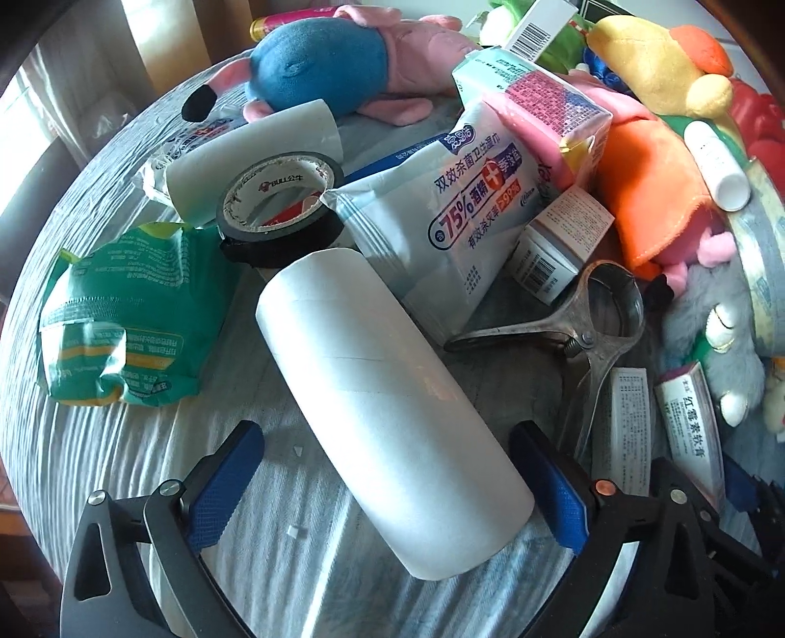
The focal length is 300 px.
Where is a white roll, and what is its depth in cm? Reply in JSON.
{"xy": [387, 407], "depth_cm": 7.2}
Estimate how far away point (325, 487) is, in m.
0.10
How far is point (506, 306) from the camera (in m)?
0.13
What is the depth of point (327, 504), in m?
0.10
